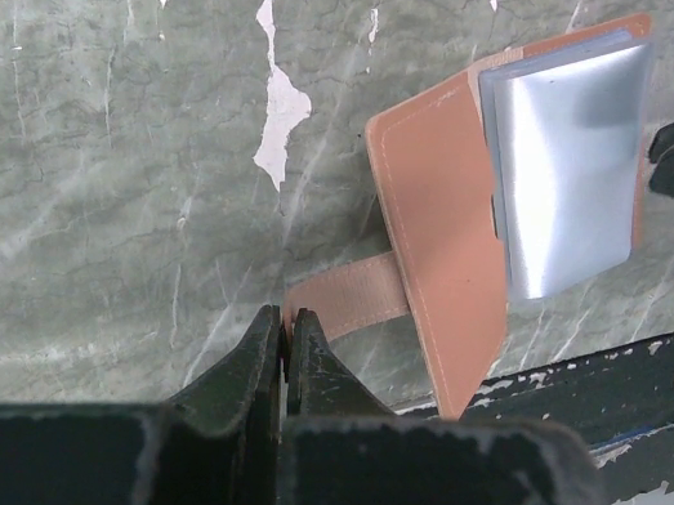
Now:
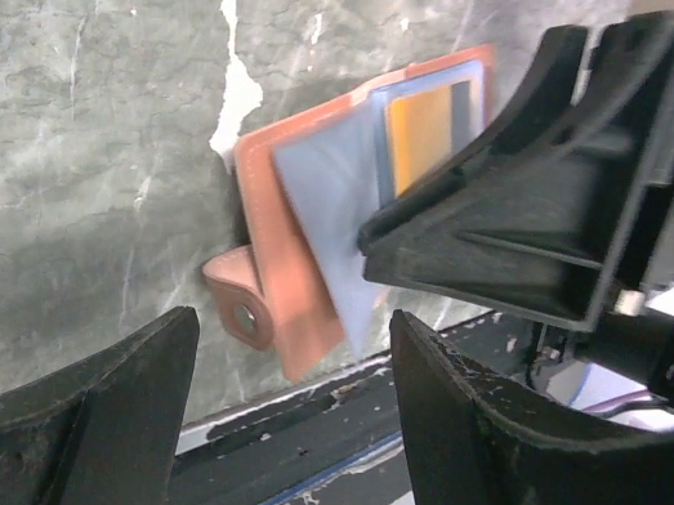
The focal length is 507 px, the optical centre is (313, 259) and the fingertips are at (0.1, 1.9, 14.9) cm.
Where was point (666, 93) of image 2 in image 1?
out of view
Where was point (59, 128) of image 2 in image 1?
[98, 156]
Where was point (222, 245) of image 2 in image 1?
[276, 263]
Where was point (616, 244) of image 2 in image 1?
out of view
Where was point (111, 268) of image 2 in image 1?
[159, 286]
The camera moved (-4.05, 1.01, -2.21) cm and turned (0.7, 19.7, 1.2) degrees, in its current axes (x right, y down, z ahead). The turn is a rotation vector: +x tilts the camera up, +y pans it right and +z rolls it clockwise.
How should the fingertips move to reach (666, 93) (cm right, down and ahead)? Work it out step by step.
Match in image 1: out of view, so can't triangulate
Depth: about 14.2 cm
Right of the camera: about 10.1 cm
Down from the camera: about -4.7 cm
Offset = (right, down, depth) - fingertips = (10.1, -4.7, 14.2) - (0.1, 1.9, 14.9) = (10.0, -6.6, -0.7) cm
Would closing now pinch that exact spot? no
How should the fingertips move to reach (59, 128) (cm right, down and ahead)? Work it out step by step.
Match in image 1: (98, 156)
Lens distortion: small
Without the rotation = (98, 156) rotated by (-0.7, -19.7, -1.2) degrees = (-156, 145)
Parallax in x = -156 - 59 = -215 px
Pixels from centre = -156 - 313 = -469 px
Depth = (focal length * move right - pixels from centre * move ahead) / parallax = (507 * (-4.05) - (-469) * (-2.21)) / (-215) = (-2053.35 - 1036.49) / (-215) = -3089.84 / (-215) = 14.4 cm
Right of the camera = (x - centre x) * depth / focal length = (59 - 313) * 14.4 / 507 = -7.2 cm
Down from the camera = (y - centre y) * depth / focal length = (128 - 259) * 14.4 / 507 = -3.7 cm
Offset = (right, down, depth) - fingertips = (-7.2, -3.7, 14.4) - (0.1, 1.9, 14.9) = (-7.3, -5.6, -0.5) cm
Would closing now pinch that exact spot? no
